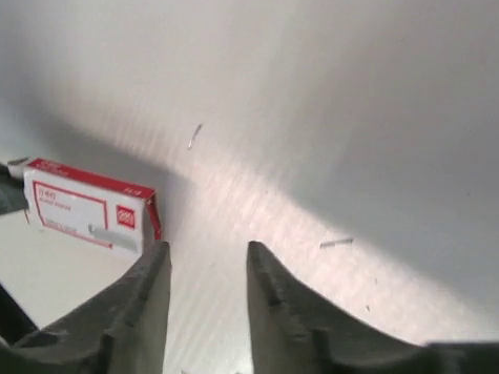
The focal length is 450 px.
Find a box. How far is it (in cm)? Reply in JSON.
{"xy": [92, 207], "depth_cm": 20.2}
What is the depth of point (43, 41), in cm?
23.3
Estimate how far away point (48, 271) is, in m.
0.27
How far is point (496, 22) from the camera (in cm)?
12.3
